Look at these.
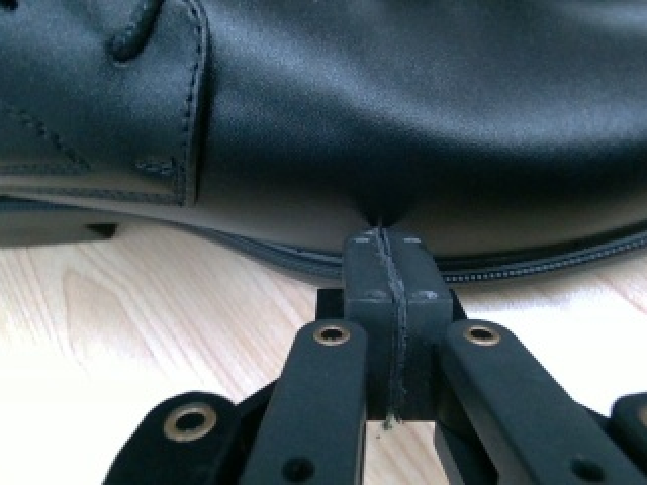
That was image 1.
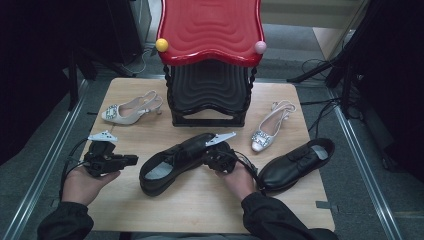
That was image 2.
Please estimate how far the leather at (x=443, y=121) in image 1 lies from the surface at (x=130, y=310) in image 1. 0.123 m
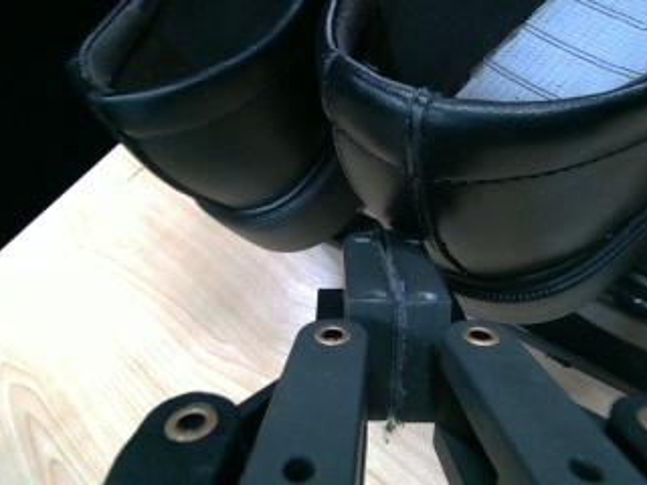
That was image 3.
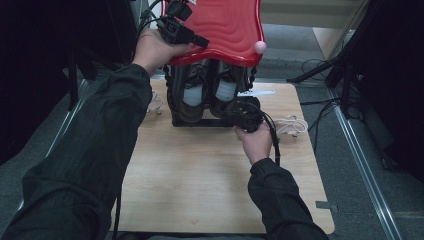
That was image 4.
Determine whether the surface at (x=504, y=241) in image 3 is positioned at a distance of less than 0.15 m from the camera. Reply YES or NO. YES
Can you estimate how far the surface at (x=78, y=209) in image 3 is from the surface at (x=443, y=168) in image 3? 0.474 m
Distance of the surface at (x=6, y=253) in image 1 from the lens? 0.176 m
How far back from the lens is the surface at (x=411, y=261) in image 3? 0.093 m
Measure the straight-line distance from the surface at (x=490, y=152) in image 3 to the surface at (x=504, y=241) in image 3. 0.026 m
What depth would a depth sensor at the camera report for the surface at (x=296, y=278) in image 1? 0.143 m
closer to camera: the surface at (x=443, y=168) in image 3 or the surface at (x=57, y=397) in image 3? the surface at (x=443, y=168) in image 3
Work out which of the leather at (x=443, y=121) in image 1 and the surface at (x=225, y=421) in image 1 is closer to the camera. the surface at (x=225, y=421) in image 1
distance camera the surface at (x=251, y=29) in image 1 0.084 m
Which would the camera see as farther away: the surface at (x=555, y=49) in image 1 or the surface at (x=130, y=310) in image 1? the surface at (x=130, y=310) in image 1
